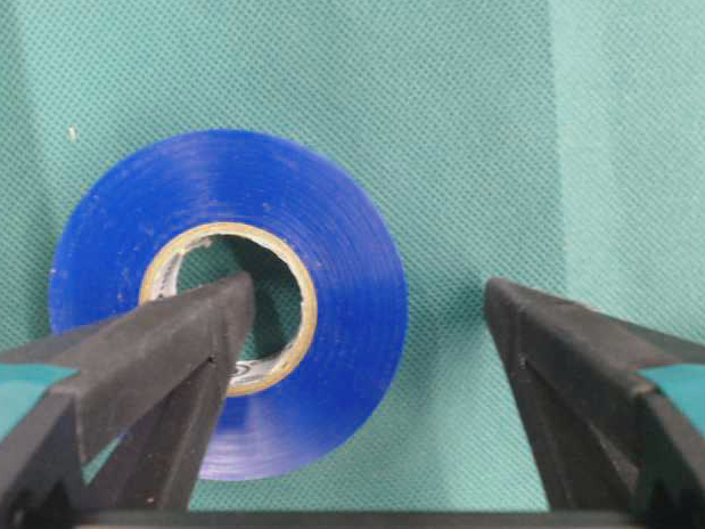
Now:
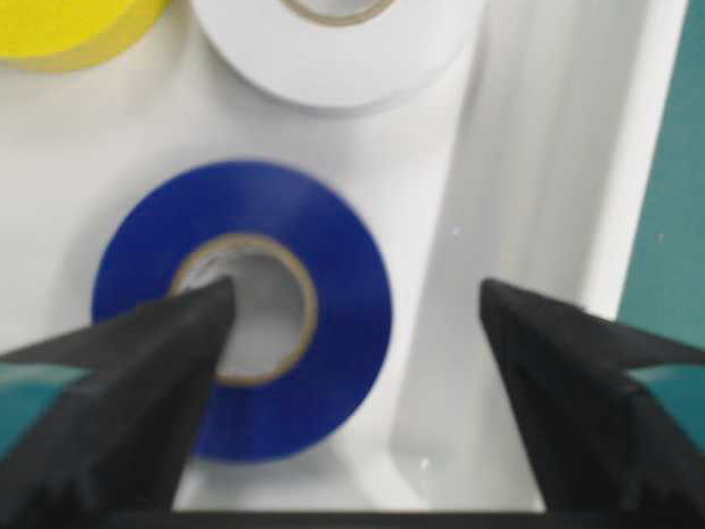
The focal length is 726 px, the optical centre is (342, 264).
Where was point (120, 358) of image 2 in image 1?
on the gripper
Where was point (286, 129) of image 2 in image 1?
out of view
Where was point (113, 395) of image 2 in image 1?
on the gripper
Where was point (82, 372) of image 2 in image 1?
on the gripper
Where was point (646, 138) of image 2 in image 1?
out of view
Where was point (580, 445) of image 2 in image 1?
on the gripper
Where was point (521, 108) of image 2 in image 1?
out of view
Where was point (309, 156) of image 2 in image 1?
out of view
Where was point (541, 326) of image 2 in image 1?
on the gripper
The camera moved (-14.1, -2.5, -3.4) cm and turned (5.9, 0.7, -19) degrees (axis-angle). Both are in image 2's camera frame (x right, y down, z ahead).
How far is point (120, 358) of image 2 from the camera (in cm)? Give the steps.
Match in image 1: it moves with the camera, so can't triangulate
Depth by eye ~ 10.7 cm
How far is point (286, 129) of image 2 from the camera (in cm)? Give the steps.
Match in image 1: out of view, so can't triangulate
Depth by eye ~ 19.9 cm
